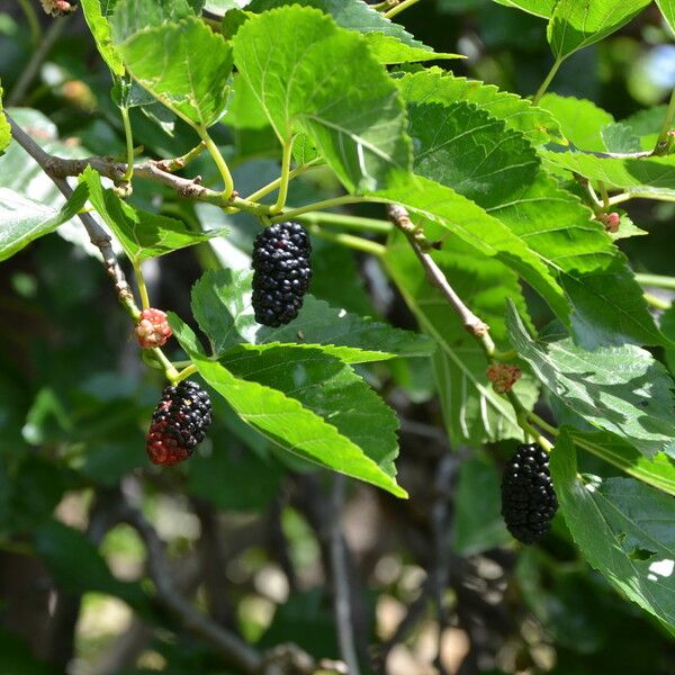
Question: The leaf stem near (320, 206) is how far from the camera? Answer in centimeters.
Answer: 38.0cm

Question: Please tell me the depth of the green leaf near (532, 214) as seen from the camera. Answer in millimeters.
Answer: 395mm

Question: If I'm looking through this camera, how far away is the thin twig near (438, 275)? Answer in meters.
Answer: 0.428m

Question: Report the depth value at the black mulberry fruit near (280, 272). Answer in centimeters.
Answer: 38.5cm

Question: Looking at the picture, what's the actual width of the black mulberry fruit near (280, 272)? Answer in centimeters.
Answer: 1.4cm

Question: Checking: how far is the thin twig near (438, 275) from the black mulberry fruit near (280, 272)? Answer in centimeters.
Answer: 5.9cm

